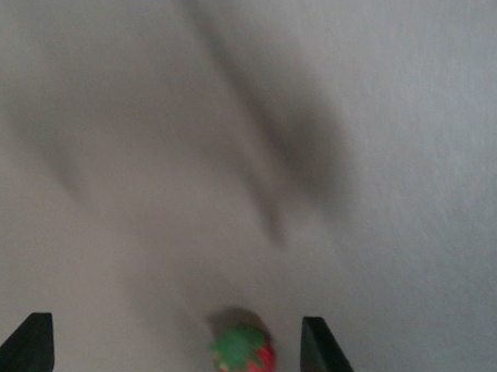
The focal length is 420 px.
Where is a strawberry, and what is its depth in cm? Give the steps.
Location: (243, 350)
Opposite edges: (217, 367), (274, 353)
Apparent size = √((274 − 217)² + (367 − 353)²) = 59 px
Physical size ≈ 2.9 cm
Depth = focal length × physical size / apparent size = 420 × 2.9 / 59 = 20.6 cm
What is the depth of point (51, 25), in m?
0.18
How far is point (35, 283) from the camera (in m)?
0.25
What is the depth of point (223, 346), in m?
0.21
